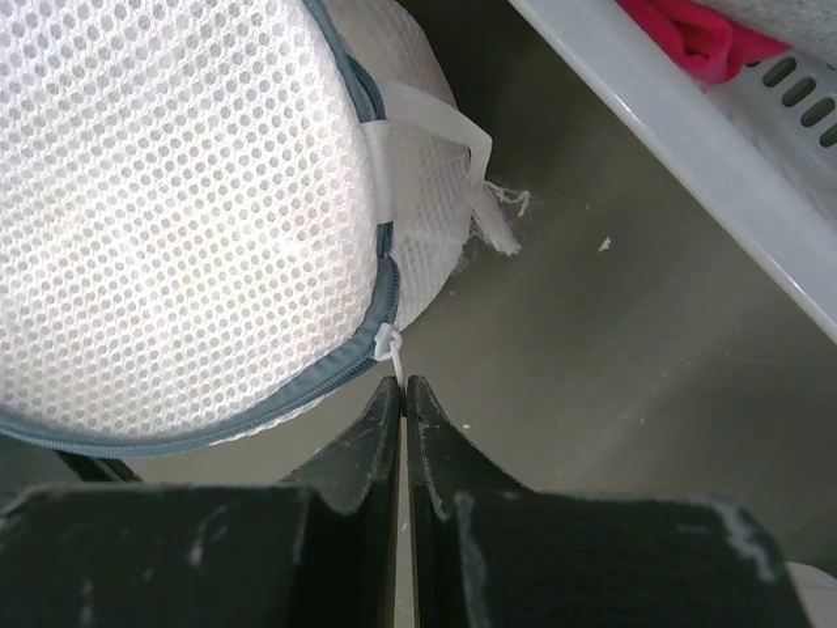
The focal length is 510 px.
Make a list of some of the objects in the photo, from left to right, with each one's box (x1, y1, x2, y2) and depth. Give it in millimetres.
1. white plastic basket: [511, 0, 837, 341]; 102 mm
2. red cloth: [617, 0, 790, 84]; 131 mm

